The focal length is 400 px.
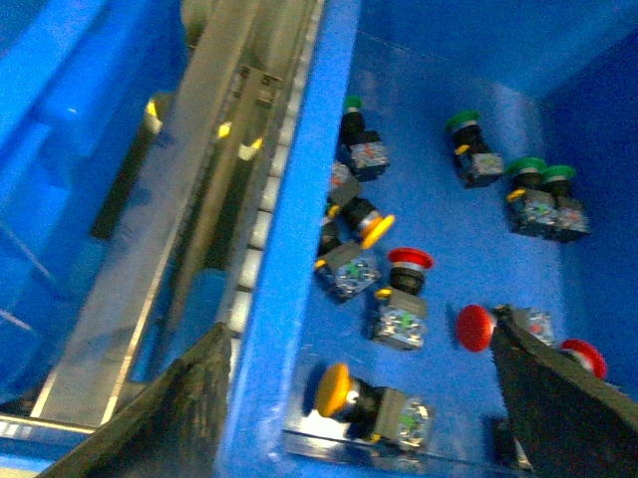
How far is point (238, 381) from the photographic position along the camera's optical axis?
13.0cm

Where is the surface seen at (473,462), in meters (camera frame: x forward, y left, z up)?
(0.292, -0.113, -0.162)

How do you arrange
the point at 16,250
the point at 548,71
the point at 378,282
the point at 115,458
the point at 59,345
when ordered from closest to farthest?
1. the point at 115,458
2. the point at 16,250
3. the point at 59,345
4. the point at 378,282
5. the point at 548,71

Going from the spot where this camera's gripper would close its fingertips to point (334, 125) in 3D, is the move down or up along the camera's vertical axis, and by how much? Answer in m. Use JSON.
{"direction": "up", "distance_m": 0.076}

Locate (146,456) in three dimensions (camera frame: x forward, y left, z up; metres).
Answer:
(0.063, 0.028, -0.034)

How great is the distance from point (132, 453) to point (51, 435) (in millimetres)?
179

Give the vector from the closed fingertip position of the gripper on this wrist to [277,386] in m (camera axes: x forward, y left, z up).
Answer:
(0.031, 0.023, -0.026)

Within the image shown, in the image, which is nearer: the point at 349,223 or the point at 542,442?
the point at 542,442

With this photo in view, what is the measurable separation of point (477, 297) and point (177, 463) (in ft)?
1.10

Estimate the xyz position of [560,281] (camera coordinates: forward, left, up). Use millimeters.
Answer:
(403, -245, -38)

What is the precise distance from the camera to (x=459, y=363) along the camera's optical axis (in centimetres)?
32.6

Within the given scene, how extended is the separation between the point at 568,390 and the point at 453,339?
275 mm

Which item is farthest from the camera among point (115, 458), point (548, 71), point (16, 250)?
point (548, 71)

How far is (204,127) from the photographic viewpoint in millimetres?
336

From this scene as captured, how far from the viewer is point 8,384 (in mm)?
201

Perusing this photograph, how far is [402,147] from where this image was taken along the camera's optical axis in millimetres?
413

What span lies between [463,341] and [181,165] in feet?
0.88

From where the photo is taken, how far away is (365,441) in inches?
10.35

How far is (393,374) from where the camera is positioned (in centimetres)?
30.4

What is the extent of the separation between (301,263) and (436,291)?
228 millimetres

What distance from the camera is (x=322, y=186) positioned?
0.17 metres

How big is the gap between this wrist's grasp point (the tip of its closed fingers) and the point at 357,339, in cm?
21.4

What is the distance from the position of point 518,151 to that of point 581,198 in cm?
8.4

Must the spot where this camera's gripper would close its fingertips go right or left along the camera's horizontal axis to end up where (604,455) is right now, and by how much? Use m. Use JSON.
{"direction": "right", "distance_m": 0.037}

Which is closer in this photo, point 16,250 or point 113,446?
point 113,446

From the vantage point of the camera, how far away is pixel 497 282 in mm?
379

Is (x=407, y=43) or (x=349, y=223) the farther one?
(x=407, y=43)
